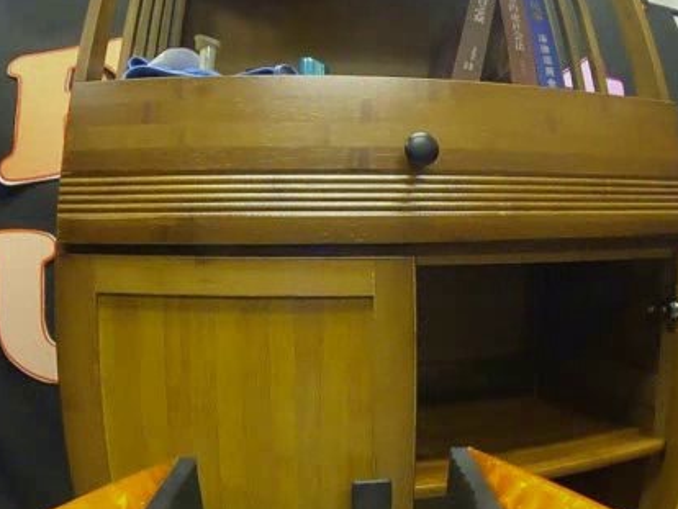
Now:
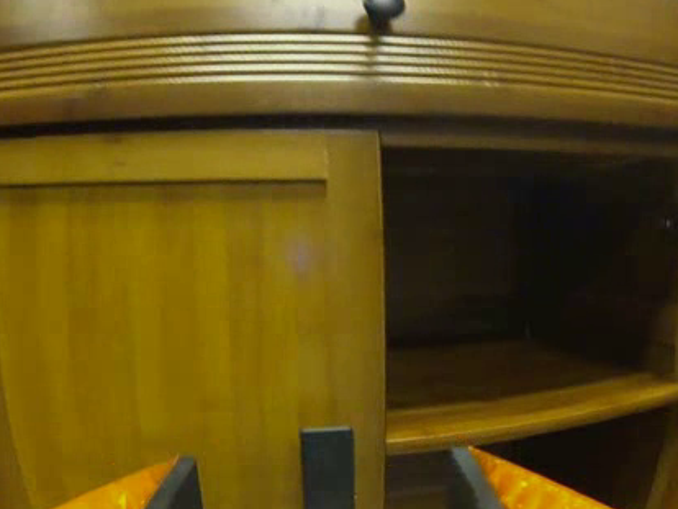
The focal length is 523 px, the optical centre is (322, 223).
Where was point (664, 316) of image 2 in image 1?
[647, 382]
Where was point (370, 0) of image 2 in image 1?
[410, 145]
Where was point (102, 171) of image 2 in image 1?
[194, 286]
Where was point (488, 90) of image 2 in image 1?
[504, 218]
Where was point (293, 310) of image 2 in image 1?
[346, 393]
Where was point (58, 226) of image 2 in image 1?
[155, 328]
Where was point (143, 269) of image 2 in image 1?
[228, 363]
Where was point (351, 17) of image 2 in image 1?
[392, 157]
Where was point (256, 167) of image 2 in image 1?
[318, 286]
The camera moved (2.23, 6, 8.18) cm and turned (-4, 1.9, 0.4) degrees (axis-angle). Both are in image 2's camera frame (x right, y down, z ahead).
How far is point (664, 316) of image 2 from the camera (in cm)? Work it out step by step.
In image 1: (647, 382)
Lens distortion: too large to triangulate
Depth ≈ 36.0 cm
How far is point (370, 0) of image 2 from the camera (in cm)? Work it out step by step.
In image 1: (410, 145)
Lens distortion: too large to triangulate
Depth ≈ 28.5 cm
